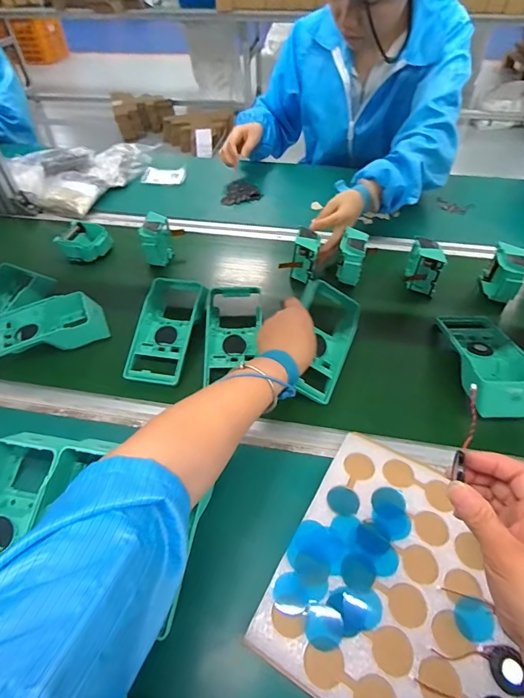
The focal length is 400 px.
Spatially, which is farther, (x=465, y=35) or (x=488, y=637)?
(x=465, y=35)

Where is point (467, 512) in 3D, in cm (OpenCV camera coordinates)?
(14.7, 11.7, 28.5)

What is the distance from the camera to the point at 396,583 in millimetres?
379

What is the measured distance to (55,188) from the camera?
859mm

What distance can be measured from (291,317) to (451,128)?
56.8 cm

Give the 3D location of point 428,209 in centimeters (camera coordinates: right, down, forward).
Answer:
(35.2, -29.4, 84.1)

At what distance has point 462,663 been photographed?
0.341 m

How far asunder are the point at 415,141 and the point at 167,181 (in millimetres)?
553

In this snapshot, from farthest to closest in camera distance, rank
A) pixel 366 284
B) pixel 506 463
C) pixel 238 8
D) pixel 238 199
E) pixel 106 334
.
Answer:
pixel 238 8 > pixel 238 199 > pixel 366 284 > pixel 106 334 > pixel 506 463

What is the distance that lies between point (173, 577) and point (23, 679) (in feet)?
0.460

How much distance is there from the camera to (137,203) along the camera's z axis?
3.084 ft

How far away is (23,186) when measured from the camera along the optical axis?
0.858 meters

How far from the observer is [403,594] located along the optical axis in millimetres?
372

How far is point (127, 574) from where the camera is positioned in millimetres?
245

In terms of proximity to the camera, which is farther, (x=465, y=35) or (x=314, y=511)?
(x=465, y=35)

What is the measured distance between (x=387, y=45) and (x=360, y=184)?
0.335 meters

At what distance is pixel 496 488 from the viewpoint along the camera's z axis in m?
0.318

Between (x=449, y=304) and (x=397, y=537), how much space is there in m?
0.416

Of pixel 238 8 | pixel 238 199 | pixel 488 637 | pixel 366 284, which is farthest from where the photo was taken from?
pixel 238 8

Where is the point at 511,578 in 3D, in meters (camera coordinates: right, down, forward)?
(0.161, 0.148, 0.257)

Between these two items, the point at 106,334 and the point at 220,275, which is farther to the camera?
the point at 220,275

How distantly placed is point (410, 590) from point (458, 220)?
71.9 cm

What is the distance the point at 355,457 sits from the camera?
465mm
